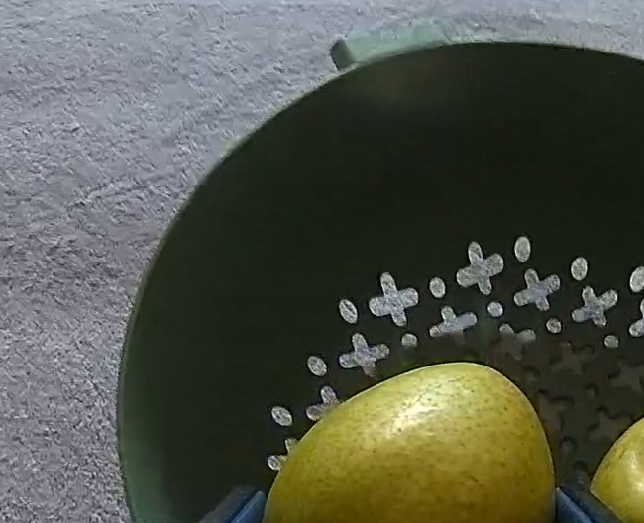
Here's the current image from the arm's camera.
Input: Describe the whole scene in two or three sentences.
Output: A green colander with cross-shaped and oval holes sits on a textured, greyish-purple fabric surface. Inside it are two speckled yellow-green fruits that look like pears or mangoes, one of them only partly in view. The dark blue tips of a gripper show at the bottom, on either side of the fuller fruit.
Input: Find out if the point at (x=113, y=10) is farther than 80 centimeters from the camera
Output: no
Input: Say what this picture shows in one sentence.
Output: A close view down into a dark green colander holding yellow-green fruit, with a gripper's jaws at the bottom edge.
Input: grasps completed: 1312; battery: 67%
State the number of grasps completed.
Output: 1312 grasps
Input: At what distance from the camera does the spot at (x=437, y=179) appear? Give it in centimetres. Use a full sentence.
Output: Along the camera's viewing axis, the spot at (x=437, y=179) is 22.1 centimeters out.
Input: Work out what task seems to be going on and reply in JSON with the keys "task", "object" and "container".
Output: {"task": "picking up a fruit from a colander or placing it in one", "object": "yellow-green fruit", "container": "green colander"}
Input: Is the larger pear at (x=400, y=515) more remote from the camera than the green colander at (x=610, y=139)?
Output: no
